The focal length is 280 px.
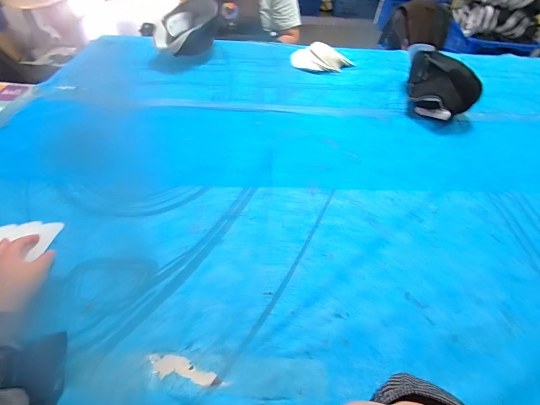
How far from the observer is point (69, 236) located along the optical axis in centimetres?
51.2

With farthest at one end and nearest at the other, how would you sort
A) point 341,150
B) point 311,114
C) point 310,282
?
point 311,114 > point 341,150 > point 310,282

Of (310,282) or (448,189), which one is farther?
(448,189)

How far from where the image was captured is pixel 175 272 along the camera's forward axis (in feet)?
1.548

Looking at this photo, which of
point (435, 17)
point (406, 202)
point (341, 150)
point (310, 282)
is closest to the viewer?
point (310, 282)

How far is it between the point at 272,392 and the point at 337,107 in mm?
728

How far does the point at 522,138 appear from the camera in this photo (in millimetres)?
769

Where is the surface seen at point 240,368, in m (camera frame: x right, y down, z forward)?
(-0.040, 0.224, 0.381)

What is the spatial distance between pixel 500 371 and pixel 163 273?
1.702 feet

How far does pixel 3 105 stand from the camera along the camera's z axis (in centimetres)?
77.6

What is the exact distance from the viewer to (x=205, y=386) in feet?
1.197

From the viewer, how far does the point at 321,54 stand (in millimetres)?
1018

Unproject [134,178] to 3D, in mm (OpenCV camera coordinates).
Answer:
(-297, -52, 620)

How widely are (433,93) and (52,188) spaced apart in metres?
0.955

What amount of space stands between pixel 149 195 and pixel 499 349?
0.653m

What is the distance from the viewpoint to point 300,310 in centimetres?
43.1

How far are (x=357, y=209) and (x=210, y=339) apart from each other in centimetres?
36.3

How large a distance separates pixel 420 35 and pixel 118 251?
1.898m

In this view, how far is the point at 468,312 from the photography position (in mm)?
447

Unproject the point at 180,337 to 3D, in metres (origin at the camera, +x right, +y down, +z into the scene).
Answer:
(-0.128, 0.193, 0.403)

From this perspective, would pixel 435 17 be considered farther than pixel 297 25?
Yes

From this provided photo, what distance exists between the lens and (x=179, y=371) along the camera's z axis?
1.228 feet

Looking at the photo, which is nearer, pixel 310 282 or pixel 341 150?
pixel 310 282
